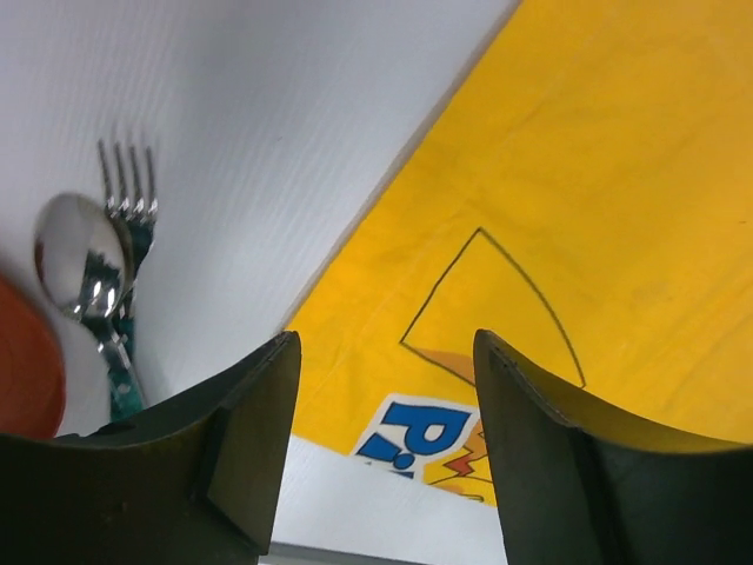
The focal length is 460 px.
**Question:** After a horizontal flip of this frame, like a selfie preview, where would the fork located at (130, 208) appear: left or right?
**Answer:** right

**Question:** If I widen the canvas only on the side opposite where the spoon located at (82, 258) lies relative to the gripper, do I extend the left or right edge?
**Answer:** right

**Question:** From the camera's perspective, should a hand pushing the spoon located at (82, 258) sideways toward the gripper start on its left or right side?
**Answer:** left

